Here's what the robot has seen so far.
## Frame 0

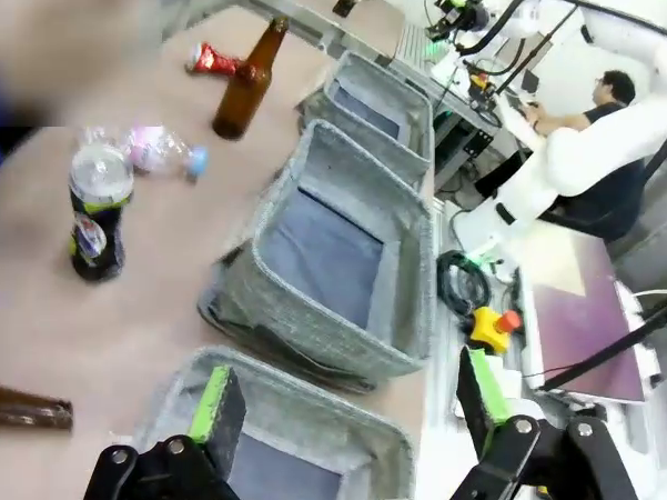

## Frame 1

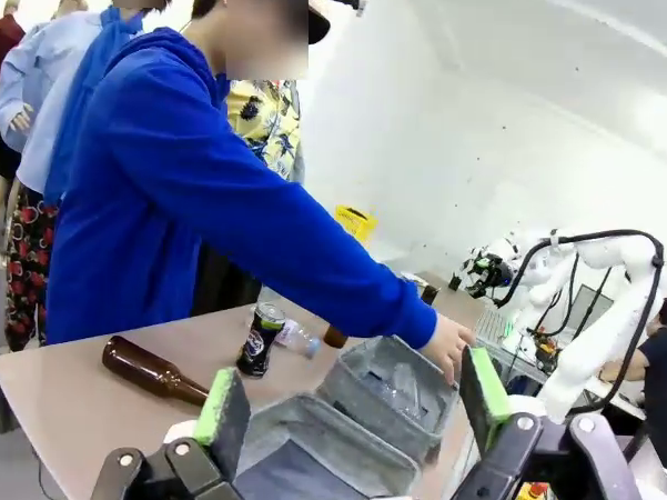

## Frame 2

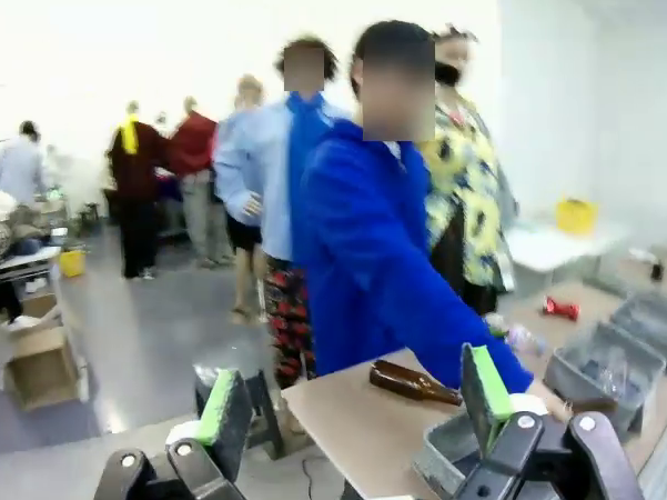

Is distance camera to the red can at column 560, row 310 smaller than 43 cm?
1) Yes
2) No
2
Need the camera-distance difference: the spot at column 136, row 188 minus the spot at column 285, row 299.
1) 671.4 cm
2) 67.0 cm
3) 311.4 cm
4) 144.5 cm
4
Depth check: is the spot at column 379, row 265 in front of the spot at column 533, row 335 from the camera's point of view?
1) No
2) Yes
2
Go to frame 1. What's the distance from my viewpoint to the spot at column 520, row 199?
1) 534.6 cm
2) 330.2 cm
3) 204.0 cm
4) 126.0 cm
2
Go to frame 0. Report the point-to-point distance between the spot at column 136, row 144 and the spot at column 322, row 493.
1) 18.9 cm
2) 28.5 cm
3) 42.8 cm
3
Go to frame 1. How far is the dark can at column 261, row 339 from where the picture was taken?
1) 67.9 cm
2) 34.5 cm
1
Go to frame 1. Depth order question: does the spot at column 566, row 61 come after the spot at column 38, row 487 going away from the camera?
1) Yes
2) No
1
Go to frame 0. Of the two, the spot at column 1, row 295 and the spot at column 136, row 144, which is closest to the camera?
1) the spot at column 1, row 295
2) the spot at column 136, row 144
1
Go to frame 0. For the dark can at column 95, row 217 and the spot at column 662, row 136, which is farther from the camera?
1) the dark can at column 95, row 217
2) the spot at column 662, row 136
2
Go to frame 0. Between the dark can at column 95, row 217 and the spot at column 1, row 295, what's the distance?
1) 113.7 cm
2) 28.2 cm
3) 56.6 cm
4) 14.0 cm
4
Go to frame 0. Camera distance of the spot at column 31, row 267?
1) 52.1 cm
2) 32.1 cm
2
